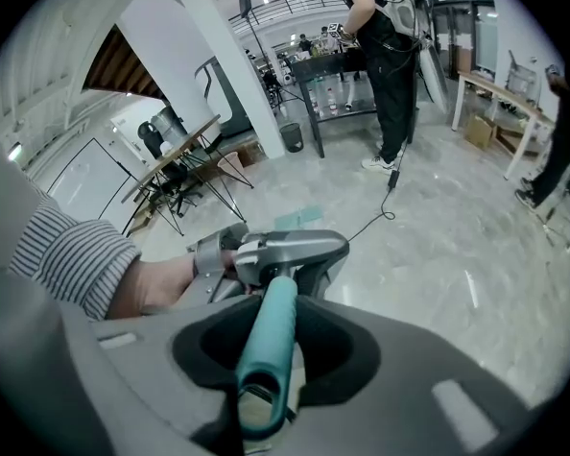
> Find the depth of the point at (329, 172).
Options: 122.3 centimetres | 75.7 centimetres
122.3 centimetres
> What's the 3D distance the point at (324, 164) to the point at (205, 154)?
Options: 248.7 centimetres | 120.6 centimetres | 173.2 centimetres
173.2 centimetres
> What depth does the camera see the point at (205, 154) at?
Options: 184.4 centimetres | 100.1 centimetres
184.4 centimetres
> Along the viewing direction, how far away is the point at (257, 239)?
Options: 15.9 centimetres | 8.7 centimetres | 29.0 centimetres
15.9 centimetres
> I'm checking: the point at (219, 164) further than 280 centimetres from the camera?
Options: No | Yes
No
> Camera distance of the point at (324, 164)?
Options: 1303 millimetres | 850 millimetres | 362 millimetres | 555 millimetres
1303 millimetres
